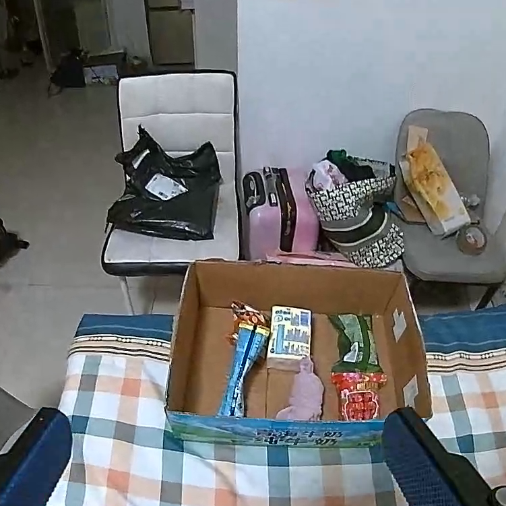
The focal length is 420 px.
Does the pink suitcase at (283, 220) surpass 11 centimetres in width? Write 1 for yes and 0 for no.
1
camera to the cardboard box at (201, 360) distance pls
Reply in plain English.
The estimated depth of the cardboard box at (201, 360) from the camera is 62.2 centimetres.
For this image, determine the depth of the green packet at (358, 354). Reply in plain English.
In this image, the depth of the green packet at (358, 354) is roughly 56.8 centimetres.
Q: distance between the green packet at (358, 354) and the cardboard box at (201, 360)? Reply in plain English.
The Euclidean distance from the green packet at (358, 354) to the cardboard box at (201, 360) measures 23.2 centimetres.
